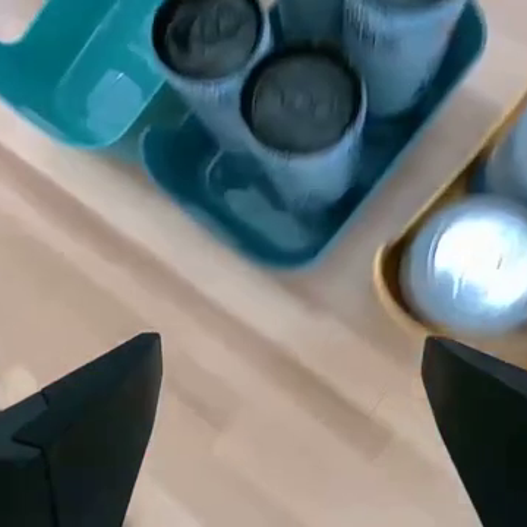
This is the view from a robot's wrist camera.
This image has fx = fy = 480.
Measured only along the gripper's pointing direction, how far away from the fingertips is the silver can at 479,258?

11.2 cm from the fingertips.

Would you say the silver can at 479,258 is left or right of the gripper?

Right, no doubt.

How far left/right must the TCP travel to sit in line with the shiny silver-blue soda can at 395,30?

My estimate is 5.6 cm right.

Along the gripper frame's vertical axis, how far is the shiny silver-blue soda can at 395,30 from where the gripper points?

Shift 8.1 cm up.

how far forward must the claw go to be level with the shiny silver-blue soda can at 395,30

About 14.0 cm.

